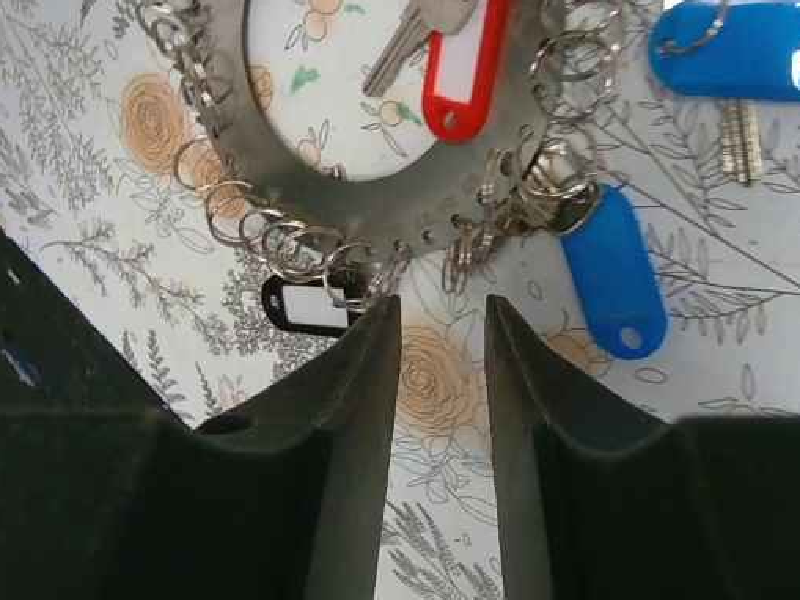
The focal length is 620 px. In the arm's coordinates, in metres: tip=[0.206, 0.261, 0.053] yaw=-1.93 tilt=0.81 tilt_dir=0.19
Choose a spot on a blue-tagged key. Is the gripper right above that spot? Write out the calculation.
Blue-tagged key: pixel (605, 250)
Going straight down, the gripper lands at: (507, 270)
Error right in the image ~ 0.030 m
Error up in the image ~ 0.010 m
Image right, in the arm's axes = (cos(yaw), sin(yaw)) = (cos(-1.93), sin(-1.93)) = (-0.352, -0.936)
Image up, in the arm's axes = (-sin(yaw), cos(yaw)) = (0.936, -0.352)
Move = error right * image right + error up * image up = 0.030 * (-0.352, -0.936) + 0.010 * (0.936, -0.352) = (-0.001, -0.032) m
Target = tip + move = (0.206, 0.261) + (-0.001, -0.032) = (0.205, 0.229) m
Distance to move = sqrt((-0.001)**2 + (-0.032)**2) = 0.032 m
Lined up (within 0.02 m)? 0.032 >= 0.02, so no
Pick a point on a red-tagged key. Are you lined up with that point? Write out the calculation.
Red-tagged key: pixel (462, 73)
Going straight down, the gripper lands at: (507, 270)
Error right in the image ~ -0.011 m
Error up in the image ~ 0.057 m
Image right, in the arm's axes = (cos(yaw), sin(yaw)) = (cos(-1.93), sin(-1.93)) = (-0.352, -0.936)
Image up, in the arm's axes = (-sin(yaw), cos(yaw)) = (0.936, -0.352)
Move = error right * image right + error up * image up = -0.011 * (-0.352, -0.936) + 0.057 * (0.936, -0.352) = (0.057, -0.010) m
Target = tip + move = (0.206, 0.261) + (0.057, -0.010) = (0.263, 0.251) m
Distance to move = sqrt(0.057**2 + (-0.010)**2) = 0.058 m
Lined up (within 0.02 m)? 0.058 >= 0.02, so no
